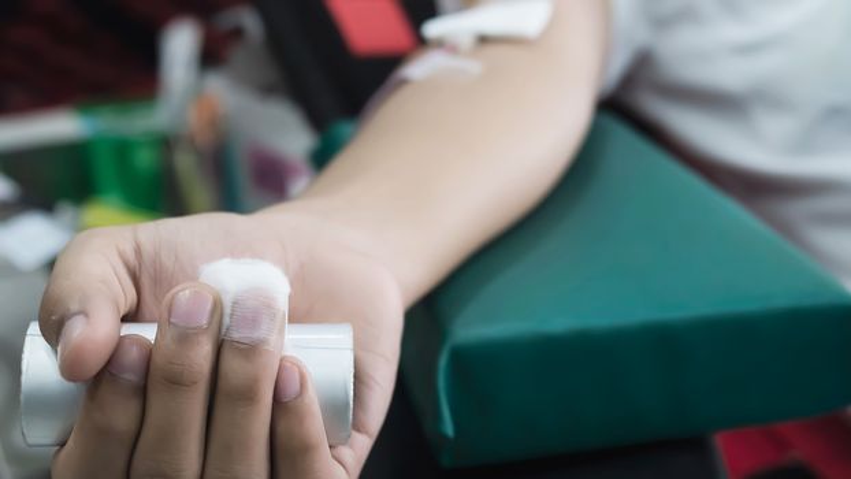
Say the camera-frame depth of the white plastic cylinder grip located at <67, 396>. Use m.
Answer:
0.37 m
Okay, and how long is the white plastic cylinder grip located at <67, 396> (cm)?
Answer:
10 cm
